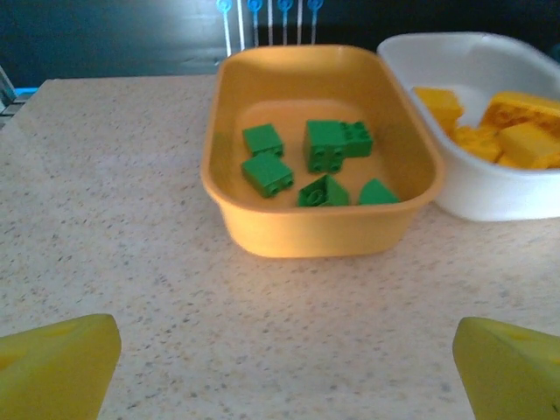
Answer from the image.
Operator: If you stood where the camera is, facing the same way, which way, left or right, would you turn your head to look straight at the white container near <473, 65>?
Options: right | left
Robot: right
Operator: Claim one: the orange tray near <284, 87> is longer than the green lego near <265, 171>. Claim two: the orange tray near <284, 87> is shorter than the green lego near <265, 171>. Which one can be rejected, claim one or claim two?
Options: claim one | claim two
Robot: claim two
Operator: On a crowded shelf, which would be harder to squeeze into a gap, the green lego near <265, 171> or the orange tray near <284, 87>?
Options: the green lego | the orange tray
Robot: the orange tray
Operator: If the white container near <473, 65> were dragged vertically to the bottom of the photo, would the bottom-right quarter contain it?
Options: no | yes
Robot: yes
